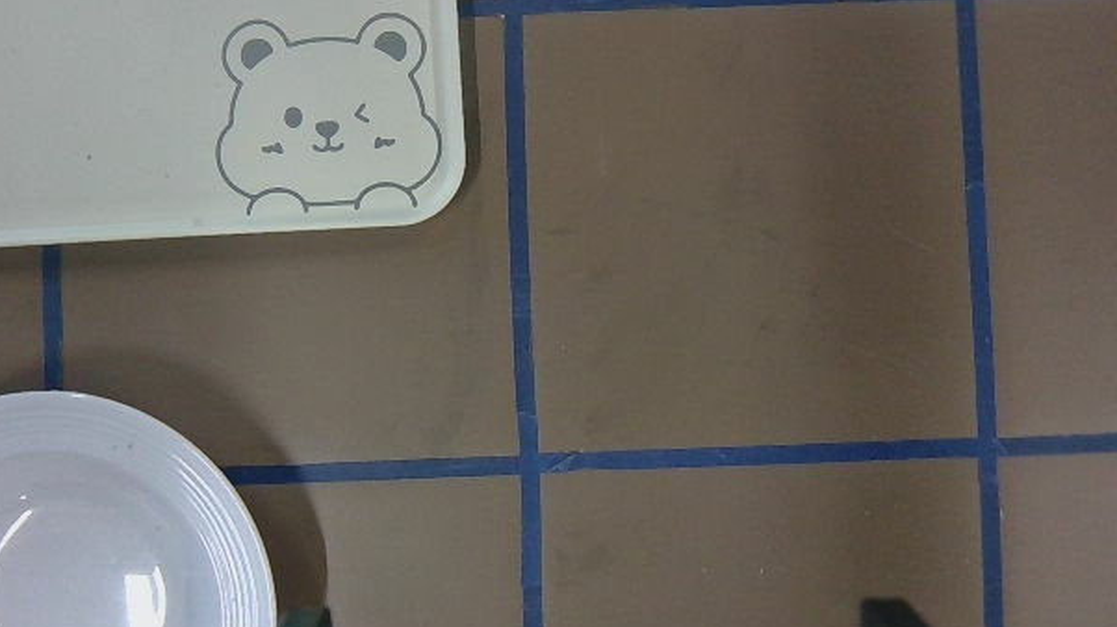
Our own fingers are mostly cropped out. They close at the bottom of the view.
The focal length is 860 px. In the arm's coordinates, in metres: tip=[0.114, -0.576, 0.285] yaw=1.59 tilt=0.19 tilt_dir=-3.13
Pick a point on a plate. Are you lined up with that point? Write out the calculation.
Plate: pixel (104, 598)
Going straight down, the gripper lands at: (553, 467)
Error right in the image ~ -0.232 m
Error up in the image ~ -0.062 m
Image right, in the arm's axes = (cos(yaw), sin(yaw)) = (cos(1.59), sin(1.59)) = (-0.019, 1.000)
Image up, in the arm's axes = (-sin(yaw), cos(yaw)) = (-1.000, -0.019)
Move = error right * image right + error up * image up = -0.232 * (-0.019, 1.000) + (-0.062) * (-1.000, -0.019) = (0.066, -0.231) m
Target = tip + move = (0.114, -0.576) + (0.066, -0.231) = (0.180, -0.807) m
Length of the move = sqrt(0.066**2 + (-0.231)**2) = 0.240 m
Lined up (within 0.02 m)? 0.240 >= 0.02, so no
